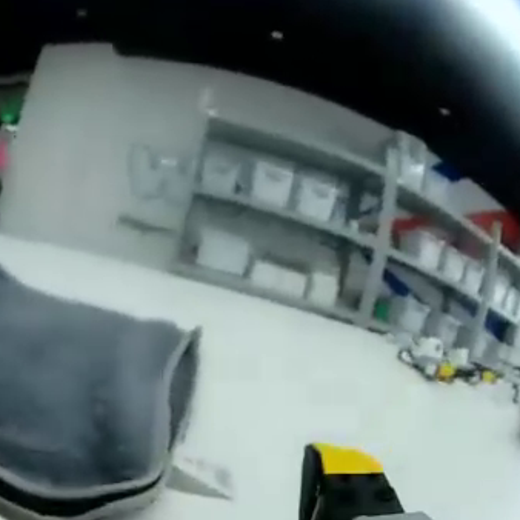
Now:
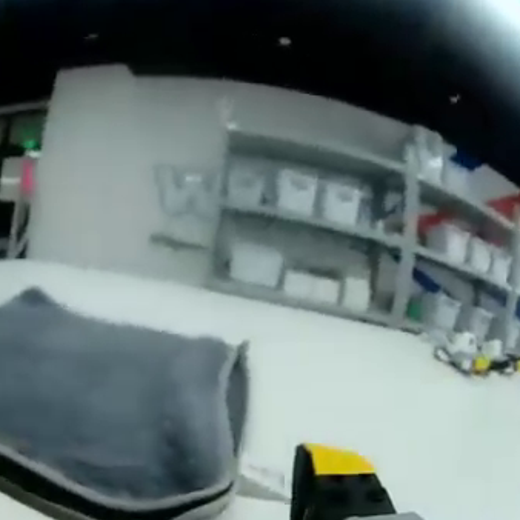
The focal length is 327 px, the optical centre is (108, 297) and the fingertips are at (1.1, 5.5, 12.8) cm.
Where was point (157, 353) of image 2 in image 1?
[105, 333]
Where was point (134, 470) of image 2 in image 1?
[59, 454]
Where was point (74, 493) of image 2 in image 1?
out of view
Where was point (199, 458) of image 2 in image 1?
[129, 446]
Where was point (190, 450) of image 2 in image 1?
[120, 436]
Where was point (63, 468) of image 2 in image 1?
out of view
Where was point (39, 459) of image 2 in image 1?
out of view
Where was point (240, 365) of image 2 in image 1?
[191, 351]
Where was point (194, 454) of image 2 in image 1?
[124, 441]
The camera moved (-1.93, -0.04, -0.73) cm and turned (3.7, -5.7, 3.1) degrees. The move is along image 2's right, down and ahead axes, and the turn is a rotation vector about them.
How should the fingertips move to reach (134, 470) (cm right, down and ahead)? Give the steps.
In image 1: (59, 454)
Lens distortion: too large to triangulate
Depth by eye ~ 15.7 cm
Right of the camera ~ 1.4 cm
Down from the camera ~ 9.2 cm
Offset = (right, down, depth) - fingertips = (1.4, 9.2, 15.7) - (1.1, 5.5, 12.8) = (0.3, 3.7, 2.9) cm
Would closing now pinch that exact spot? no
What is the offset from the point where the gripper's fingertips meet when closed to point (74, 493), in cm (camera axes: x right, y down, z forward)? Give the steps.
In image 1: out of view, so can't triangulate
Depth by eye ~ 13.5 cm
Right of the camera ~ -1.6 cm
Down from the camera ~ 9.3 cm
Offset = (right, down, depth) - fingertips = (-1.6, 9.3, 13.5) - (1.1, 5.5, 12.8) = (-2.7, 3.8, 0.7) cm
Would closing now pinch that exact spot? no
